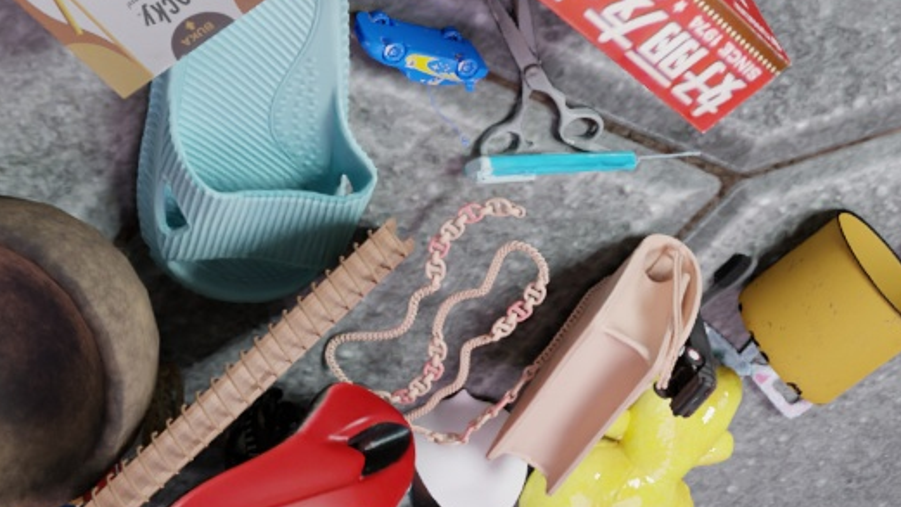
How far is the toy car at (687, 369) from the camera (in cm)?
104.2
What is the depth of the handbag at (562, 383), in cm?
99.6
